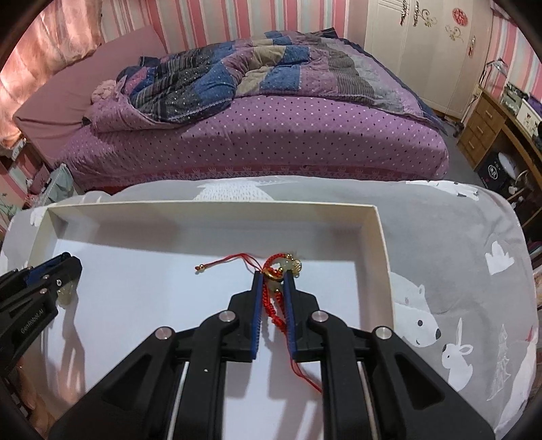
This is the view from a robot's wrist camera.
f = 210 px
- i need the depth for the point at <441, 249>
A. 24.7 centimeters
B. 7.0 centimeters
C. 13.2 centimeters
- C
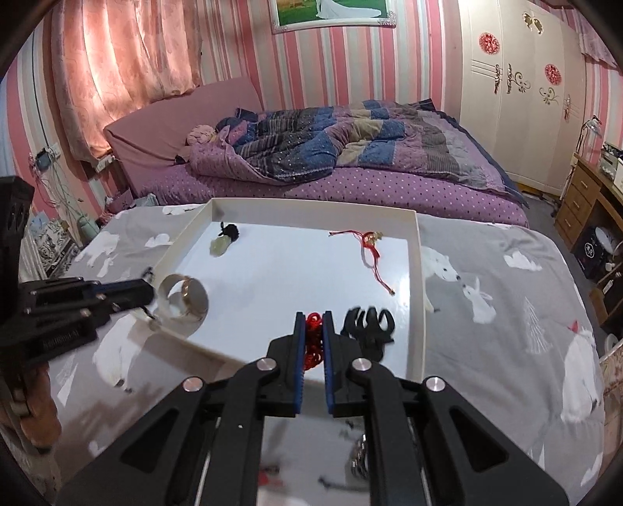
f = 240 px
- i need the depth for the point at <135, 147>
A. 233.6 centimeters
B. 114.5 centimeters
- B
